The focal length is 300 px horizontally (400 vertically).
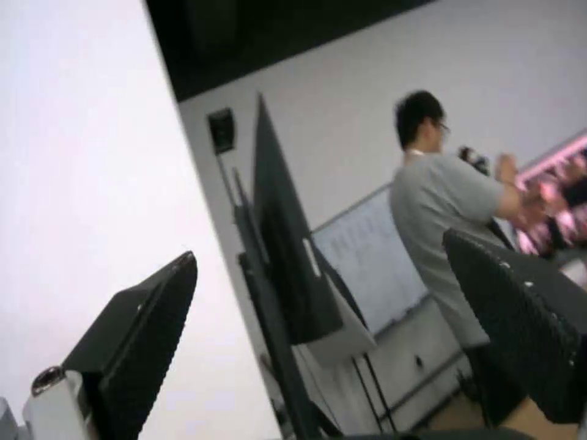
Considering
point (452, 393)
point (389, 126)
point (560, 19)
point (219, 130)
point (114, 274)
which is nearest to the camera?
point (114, 274)

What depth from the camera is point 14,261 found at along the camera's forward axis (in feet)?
2.367

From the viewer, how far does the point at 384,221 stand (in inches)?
114.45

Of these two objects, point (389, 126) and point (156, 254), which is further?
point (389, 126)

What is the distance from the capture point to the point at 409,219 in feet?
4.340

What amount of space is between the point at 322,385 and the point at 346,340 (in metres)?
1.281

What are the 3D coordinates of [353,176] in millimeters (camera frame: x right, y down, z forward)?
(683, -411, 3324)

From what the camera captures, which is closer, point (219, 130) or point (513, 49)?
point (219, 130)

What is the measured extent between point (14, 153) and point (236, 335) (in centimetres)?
69.5

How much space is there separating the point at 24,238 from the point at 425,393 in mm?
3298

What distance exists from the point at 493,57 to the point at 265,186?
416.0cm

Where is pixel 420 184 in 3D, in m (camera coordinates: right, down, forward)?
(0.539, -0.127, 1.238)

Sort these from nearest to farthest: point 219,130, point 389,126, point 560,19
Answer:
point 219,130
point 389,126
point 560,19

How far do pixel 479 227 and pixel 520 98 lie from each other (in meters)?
3.417

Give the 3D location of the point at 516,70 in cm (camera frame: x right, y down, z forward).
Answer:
(284.5, -147.7, 369.3)

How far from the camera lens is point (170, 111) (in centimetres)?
85.7

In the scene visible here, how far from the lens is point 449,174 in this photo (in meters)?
1.173

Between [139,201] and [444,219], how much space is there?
1.110m

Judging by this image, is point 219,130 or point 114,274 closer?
point 114,274

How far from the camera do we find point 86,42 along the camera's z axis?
869 mm

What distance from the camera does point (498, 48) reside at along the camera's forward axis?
374.6 cm

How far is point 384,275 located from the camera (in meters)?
2.824

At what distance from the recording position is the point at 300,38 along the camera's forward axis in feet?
11.554
